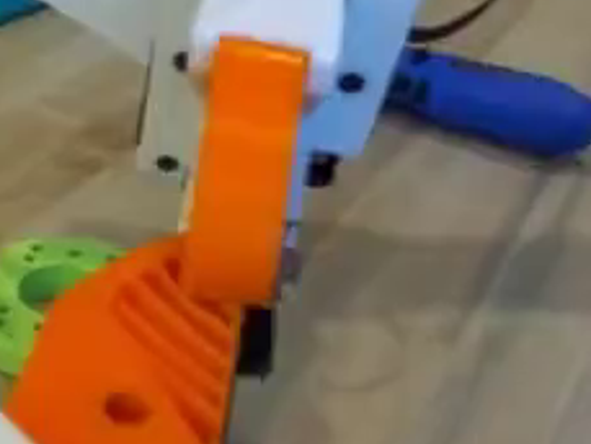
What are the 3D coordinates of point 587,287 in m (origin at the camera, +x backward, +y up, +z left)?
(-0.505, -0.035, -0.147)

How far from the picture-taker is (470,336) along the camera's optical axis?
459 mm

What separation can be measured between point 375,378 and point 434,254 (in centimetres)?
11.0

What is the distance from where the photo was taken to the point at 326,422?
398 mm

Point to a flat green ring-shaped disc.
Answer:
[29, 292]

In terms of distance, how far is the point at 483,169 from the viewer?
1.963 ft

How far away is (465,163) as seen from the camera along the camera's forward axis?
1.966 ft

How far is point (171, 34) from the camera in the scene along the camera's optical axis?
0.263m

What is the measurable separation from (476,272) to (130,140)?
22.2 centimetres

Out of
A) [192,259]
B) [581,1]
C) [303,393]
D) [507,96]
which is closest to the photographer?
[192,259]

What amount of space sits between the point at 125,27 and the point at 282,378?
0.601ft

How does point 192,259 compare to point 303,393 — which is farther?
point 303,393

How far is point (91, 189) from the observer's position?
528mm

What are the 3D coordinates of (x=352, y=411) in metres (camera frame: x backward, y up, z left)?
(-0.406, -0.082, -0.024)

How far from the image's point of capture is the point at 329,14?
0.709 ft

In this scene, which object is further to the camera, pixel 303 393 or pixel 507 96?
pixel 507 96

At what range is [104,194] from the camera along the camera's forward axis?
0.525 meters

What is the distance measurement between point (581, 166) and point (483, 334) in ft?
0.633
